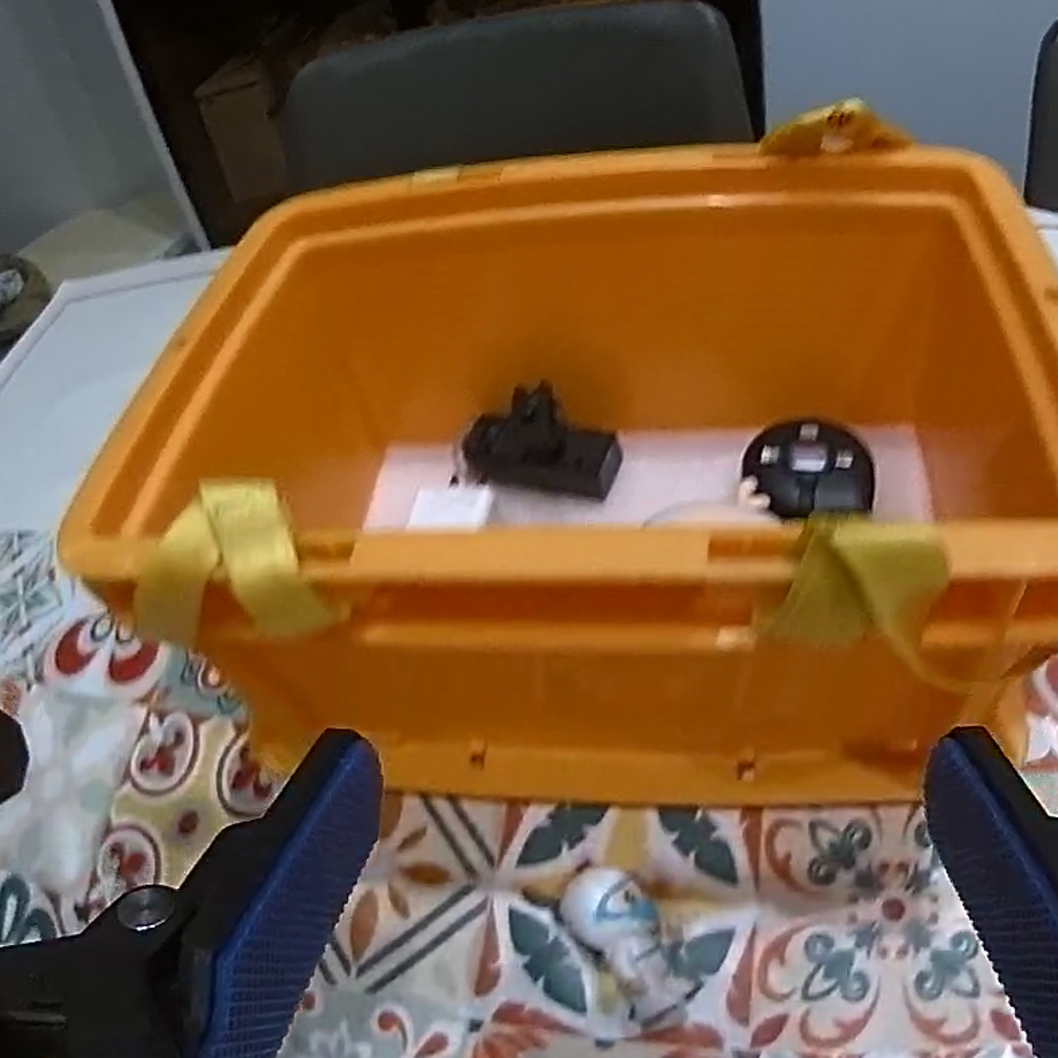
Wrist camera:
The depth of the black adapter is fourteen inches.
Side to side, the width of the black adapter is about two inches.
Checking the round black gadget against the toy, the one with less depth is the toy.
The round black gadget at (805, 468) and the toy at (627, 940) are seven inches apart.
